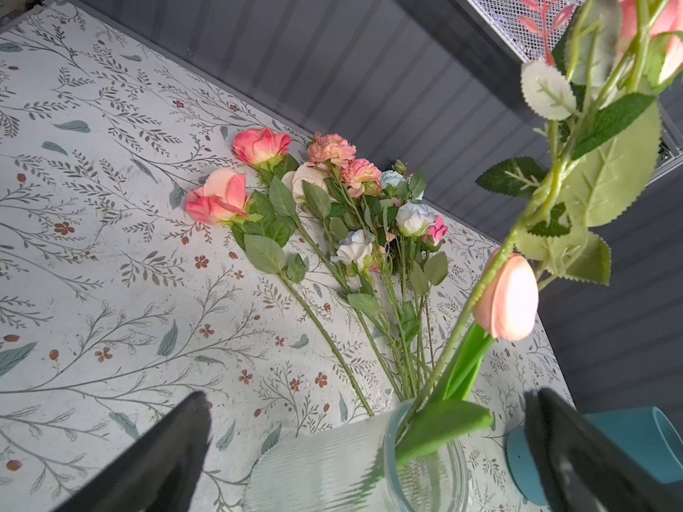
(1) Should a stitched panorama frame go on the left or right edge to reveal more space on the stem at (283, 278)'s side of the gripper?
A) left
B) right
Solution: A
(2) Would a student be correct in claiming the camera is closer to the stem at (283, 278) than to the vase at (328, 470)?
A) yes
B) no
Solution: B
